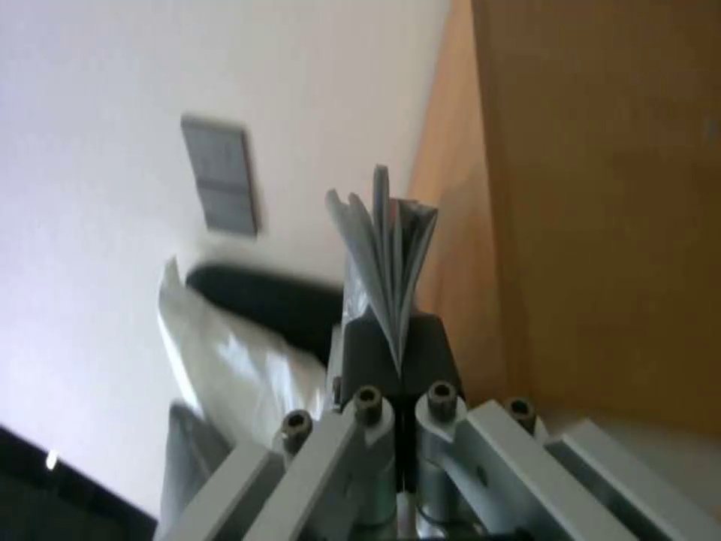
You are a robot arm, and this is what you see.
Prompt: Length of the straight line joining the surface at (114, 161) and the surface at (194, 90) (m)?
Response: Approximately 0.200 metres.

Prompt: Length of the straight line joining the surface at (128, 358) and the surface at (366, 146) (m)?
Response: Approximately 0.933 metres.

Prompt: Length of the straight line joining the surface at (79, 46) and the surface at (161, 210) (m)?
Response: Approximately 0.220 metres.

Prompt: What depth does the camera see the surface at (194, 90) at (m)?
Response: It's 0.468 metres away.

